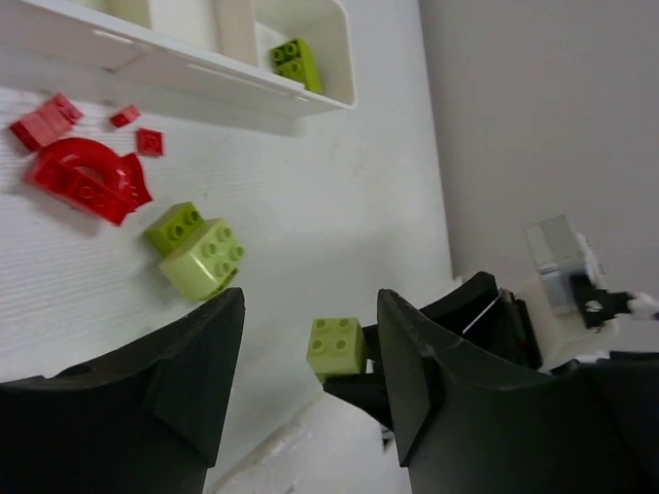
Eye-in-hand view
By how much should the gripper move forward to bring its tips level with the lime green lego near column 175, row 226? approx. 9.2 cm
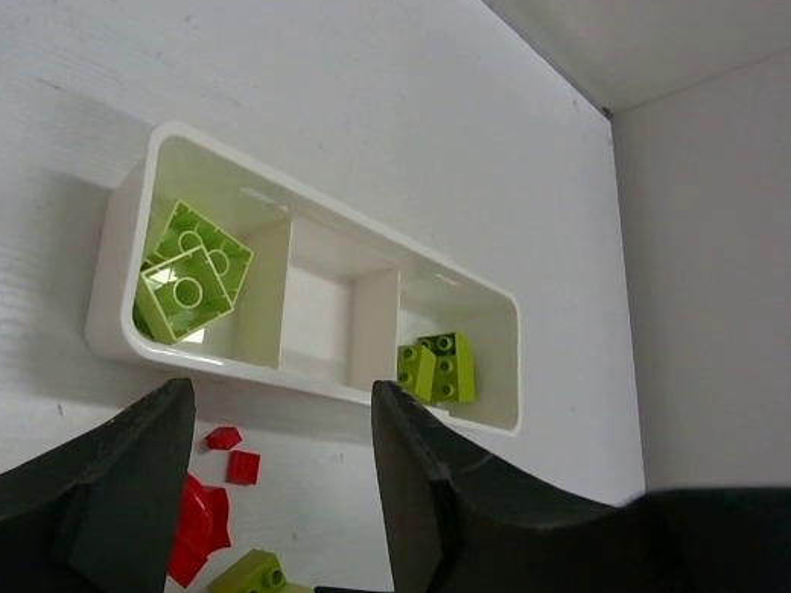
By how much should the gripper move forward to bring its tips level with the lime yellow-green studded plastic brick near column 454, row 383? approx. 14.0 cm
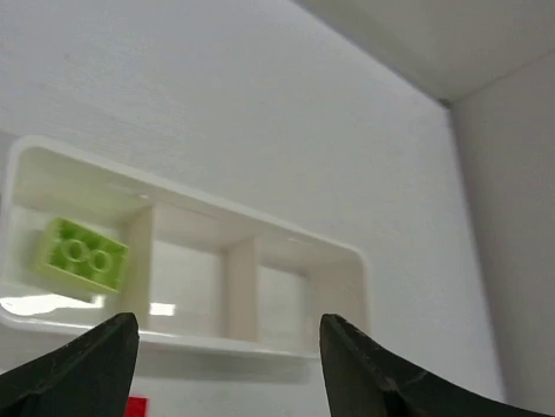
By how much should the gripper move forward to bring its tips level with the white tray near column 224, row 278? approx. 14.2 cm
